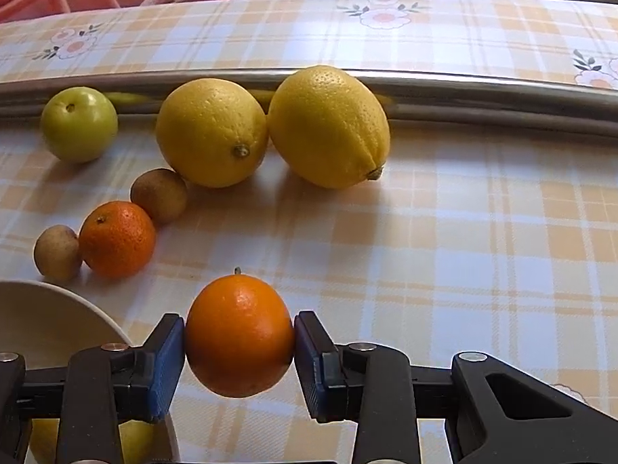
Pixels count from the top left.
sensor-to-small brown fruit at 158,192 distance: 24.8cm
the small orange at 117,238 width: 3.8cm
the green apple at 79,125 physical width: 4.6cm
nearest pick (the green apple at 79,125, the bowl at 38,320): the bowl
